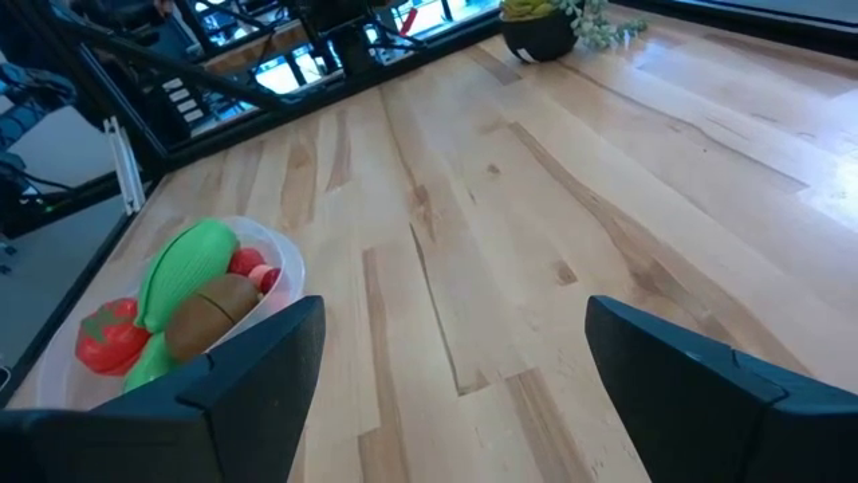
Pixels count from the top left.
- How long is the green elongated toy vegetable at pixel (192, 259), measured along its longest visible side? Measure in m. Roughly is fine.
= 0.08
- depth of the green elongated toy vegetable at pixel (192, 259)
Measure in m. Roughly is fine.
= 0.31
